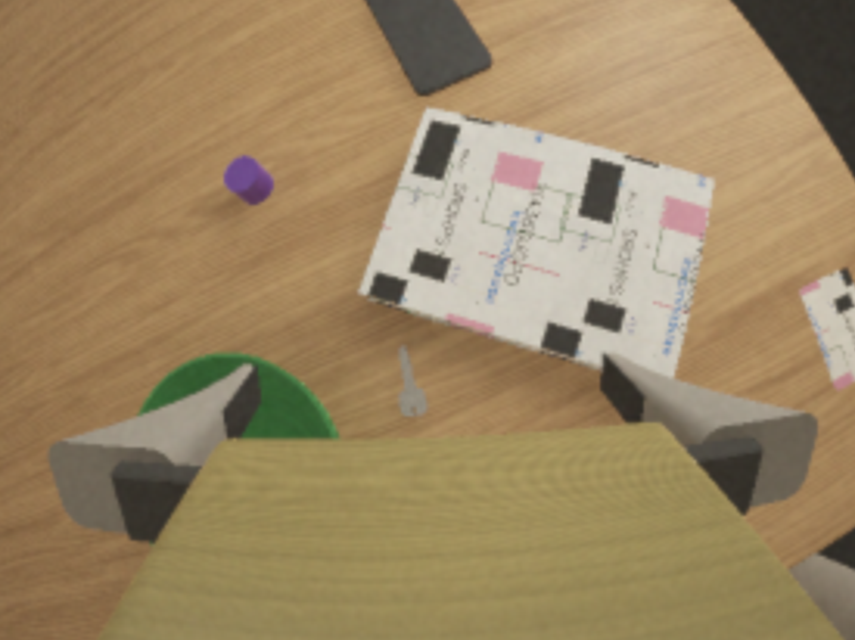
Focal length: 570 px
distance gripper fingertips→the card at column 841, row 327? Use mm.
I'd put it at 388 mm.
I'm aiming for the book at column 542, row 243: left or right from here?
Looks like right.
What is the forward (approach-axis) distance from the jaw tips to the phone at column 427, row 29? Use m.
0.375 m along the approach axis.
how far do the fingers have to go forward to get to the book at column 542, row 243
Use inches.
Approximately 9.7 in.
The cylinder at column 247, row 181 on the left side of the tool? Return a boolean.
true
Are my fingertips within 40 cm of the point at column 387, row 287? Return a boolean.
true
